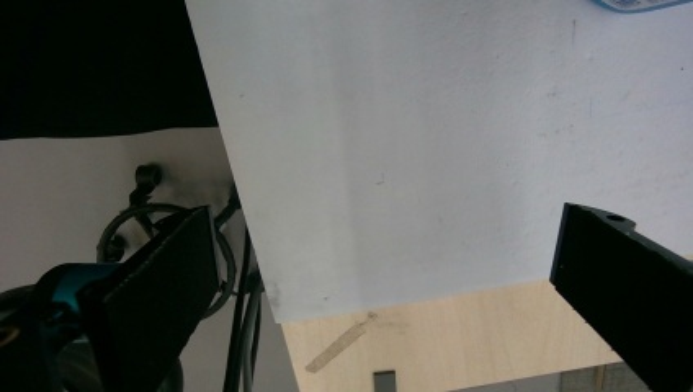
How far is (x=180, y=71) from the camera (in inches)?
13.22

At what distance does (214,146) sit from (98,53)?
61.4 centimetres

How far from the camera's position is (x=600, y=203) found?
265mm

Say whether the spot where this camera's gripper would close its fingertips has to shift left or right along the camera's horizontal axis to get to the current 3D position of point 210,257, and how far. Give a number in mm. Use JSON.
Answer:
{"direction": "left", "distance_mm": 46}

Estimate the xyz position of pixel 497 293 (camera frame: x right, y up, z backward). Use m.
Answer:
(0.132, -0.086, -0.309)

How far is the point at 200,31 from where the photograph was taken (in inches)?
8.63

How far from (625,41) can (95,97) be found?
1.422ft

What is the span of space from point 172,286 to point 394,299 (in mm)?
229

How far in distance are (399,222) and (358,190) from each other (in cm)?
4.0

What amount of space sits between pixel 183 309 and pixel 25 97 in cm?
37.1

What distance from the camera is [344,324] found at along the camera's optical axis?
0.313 meters

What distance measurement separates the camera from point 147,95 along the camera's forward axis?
0.344m

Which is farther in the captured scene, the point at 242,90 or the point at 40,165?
the point at 40,165

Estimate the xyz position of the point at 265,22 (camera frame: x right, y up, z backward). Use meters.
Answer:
(-0.050, 0.108, -0.219)

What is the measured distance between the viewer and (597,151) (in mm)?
253

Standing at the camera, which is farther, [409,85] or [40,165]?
[40,165]

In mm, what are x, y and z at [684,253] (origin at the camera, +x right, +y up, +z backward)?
(269, -47, -281)

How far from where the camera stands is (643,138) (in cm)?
25.1

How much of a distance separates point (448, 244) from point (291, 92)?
15.9cm

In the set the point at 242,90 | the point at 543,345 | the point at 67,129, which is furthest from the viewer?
the point at 67,129

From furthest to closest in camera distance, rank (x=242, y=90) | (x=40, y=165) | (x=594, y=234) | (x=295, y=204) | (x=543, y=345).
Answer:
(x=40, y=165), (x=543, y=345), (x=295, y=204), (x=242, y=90), (x=594, y=234)

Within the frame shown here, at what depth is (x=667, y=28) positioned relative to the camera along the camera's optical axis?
23.0cm

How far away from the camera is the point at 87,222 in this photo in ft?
3.177

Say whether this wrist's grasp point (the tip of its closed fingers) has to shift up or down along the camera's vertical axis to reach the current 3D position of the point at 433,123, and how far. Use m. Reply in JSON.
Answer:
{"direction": "up", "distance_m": 0.056}

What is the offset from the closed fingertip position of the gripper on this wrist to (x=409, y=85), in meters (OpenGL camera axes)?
(0.033, 0.079, -0.121)

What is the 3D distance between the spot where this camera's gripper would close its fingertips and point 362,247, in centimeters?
15.9

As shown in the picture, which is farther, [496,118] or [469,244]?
[469,244]
